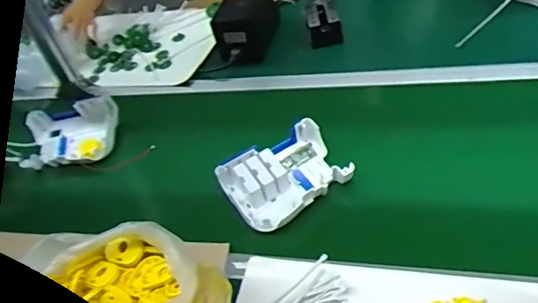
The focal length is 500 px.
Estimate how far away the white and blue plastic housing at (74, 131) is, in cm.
97.8
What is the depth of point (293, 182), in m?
0.77
